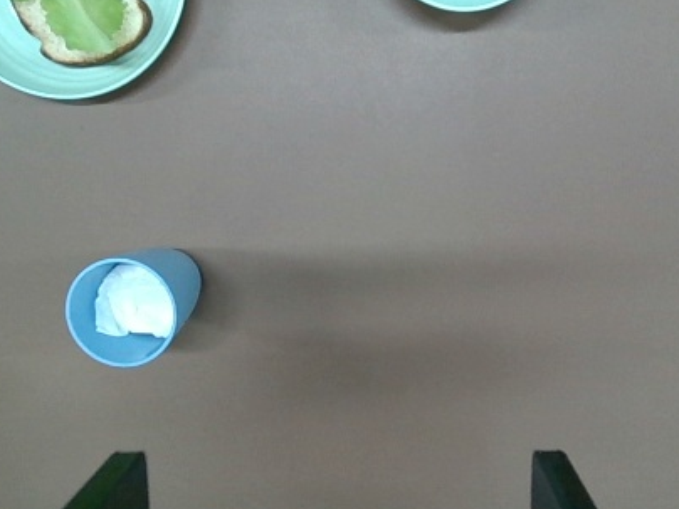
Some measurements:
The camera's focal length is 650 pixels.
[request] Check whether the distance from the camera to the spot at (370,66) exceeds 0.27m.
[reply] Yes
